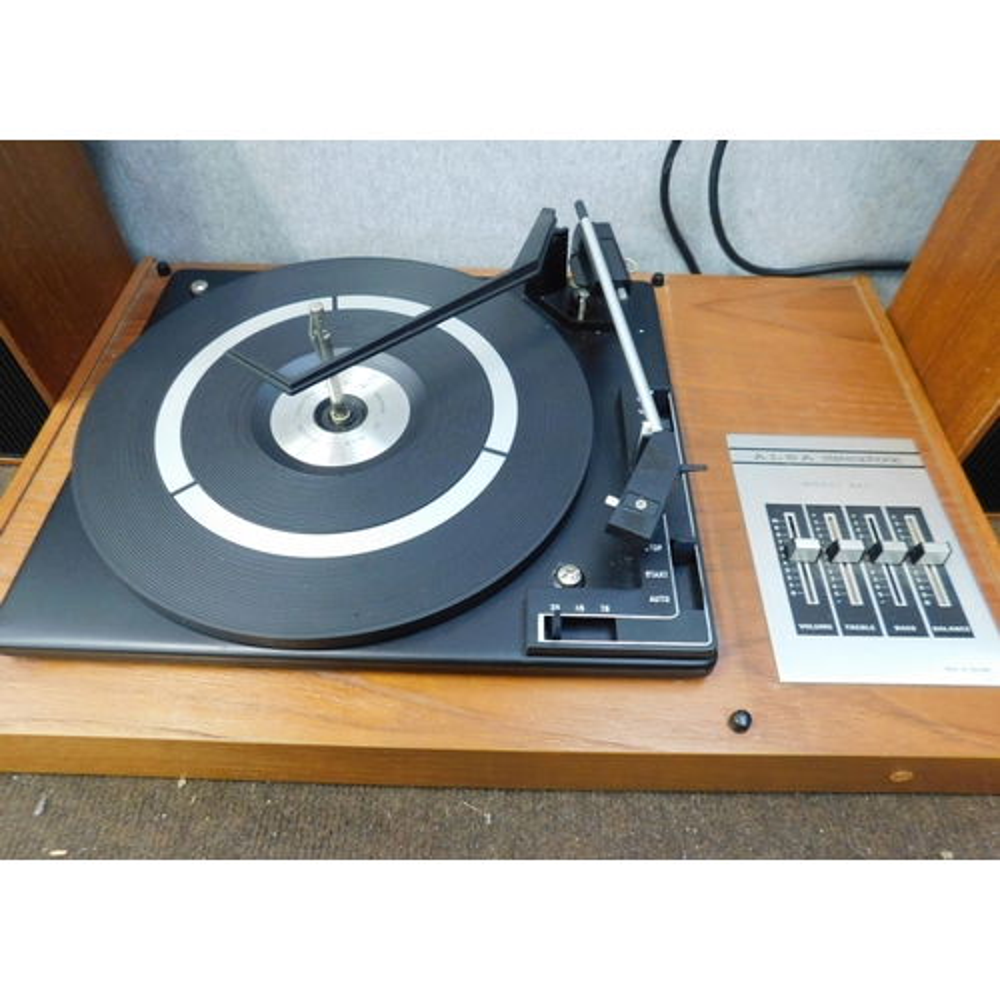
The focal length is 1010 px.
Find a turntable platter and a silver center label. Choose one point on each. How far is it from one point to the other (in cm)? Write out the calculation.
Turntable platter: at (317, 483), depth ≈ 50.3 cm
Silver center label: at (349, 441), depth ≈ 54.1 cm
Offset across the image ≈ 2.5 cm
Depth offset = 54.1 - 50.3 = 3.8 cm
Total distance = √(offset across the image² + depth offset²) = √(2.5² + 3.8²) = 4.5 cm
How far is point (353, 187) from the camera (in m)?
0.659
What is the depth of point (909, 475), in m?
0.555
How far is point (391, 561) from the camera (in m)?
0.479
